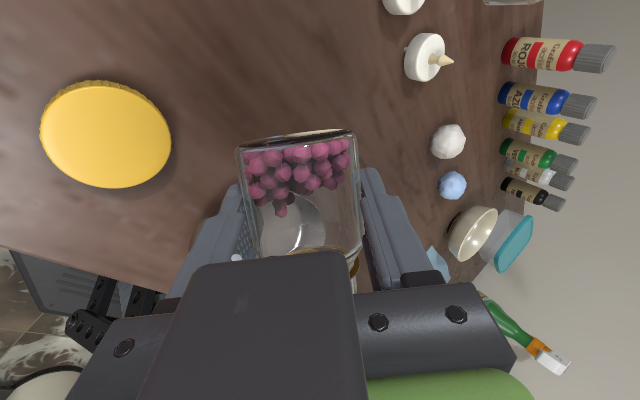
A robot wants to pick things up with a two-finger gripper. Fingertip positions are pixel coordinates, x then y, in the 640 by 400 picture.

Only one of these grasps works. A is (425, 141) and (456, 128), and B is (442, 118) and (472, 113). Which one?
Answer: A

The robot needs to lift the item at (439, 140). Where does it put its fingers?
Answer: [[422, 170], [458, 105]]

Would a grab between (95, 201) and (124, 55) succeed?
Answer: Yes

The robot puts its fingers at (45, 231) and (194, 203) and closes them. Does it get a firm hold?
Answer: No

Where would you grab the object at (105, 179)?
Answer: [[8, 138], [187, 130]]

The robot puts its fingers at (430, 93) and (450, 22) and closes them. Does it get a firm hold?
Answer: No

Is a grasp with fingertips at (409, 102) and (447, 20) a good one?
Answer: Yes

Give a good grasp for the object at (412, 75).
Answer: [[412, 93], [432, 17]]

